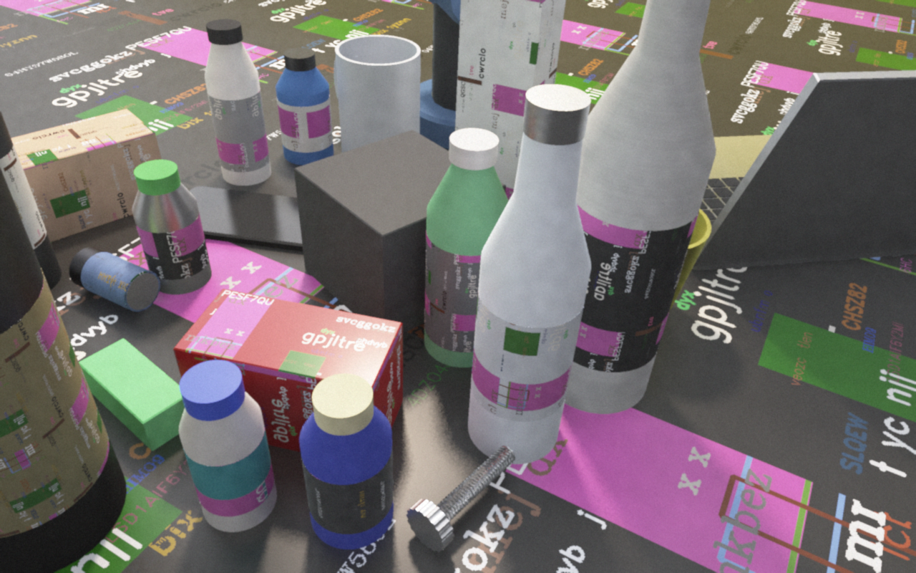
For this image, determine the depth of the spot at x=393, y=104. Roughly is fine. Say it as you would aloud.
Six hundred eighty-five millimetres
What depth would a depth sensor at the camera report for the spot at x=806, y=379? Roughly is fine. Say it as you would aloud.
Five hundred eighteen millimetres
Give me the range from the camera to the bottle near x=532, y=286. Roughly is fine. Say it as you would aloud.
Three hundred sixty millimetres
Which has the larger distance to the camera, the spot at x=853, y=483 or the laptop near x=819, y=178?
The laptop near x=819, y=178
Which has the larger distance to the camera, the spot at x=467, y=311 or the spot at x=527, y=388?
The spot at x=467, y=311
